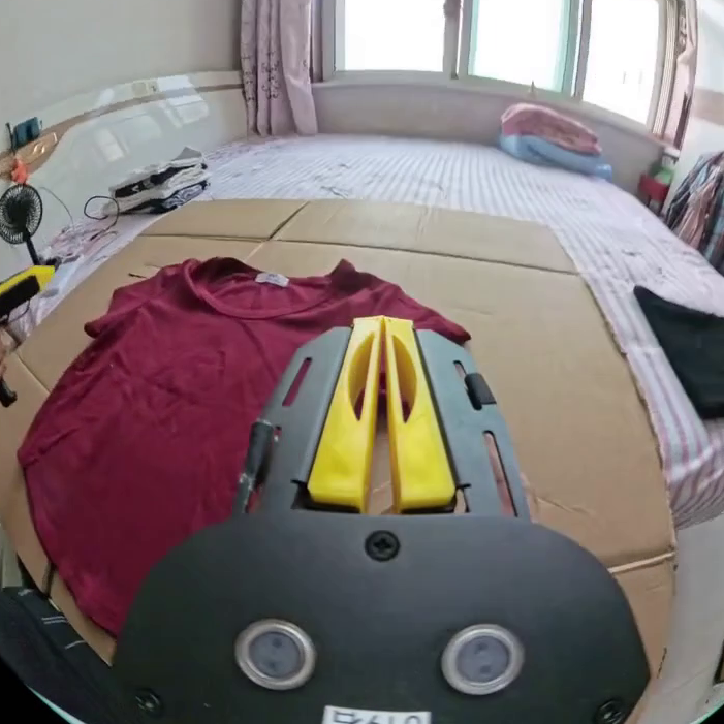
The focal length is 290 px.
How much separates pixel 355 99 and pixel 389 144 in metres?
0.589

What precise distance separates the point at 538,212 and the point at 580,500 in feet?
2.763

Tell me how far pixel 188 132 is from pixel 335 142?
928 millimetres

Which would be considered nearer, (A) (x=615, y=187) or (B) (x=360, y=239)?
(B) (x=360, y=239)

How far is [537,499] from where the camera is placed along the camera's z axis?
22.5cm

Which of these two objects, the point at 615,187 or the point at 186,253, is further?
the point at 615,187

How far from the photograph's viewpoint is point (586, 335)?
346 millimetres

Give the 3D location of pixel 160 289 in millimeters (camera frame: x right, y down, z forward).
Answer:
(-374, -119, 448)

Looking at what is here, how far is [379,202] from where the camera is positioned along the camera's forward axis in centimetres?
67.1

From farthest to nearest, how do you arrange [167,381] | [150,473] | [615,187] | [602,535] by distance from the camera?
1. [615,187]
2. [167,381]
3. [150,473]
4. [602,535]

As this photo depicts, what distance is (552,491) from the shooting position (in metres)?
0.228

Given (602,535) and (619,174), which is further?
(619,174)

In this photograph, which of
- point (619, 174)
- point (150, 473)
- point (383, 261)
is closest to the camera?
point (150, 473)

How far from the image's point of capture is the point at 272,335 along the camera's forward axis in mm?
371

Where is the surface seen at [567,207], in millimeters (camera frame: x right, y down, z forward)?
(725, -523, 752)

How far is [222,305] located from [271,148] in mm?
1542

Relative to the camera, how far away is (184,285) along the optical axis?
45.1cm

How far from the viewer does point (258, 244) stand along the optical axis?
21.86 inches

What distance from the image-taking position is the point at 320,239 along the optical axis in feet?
1.817

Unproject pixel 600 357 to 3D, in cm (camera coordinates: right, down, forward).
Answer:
(33.1, 0.6, 31.8)

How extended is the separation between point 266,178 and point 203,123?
1008mm

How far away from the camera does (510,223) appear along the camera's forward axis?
0.592 meters

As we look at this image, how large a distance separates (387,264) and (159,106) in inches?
67.39
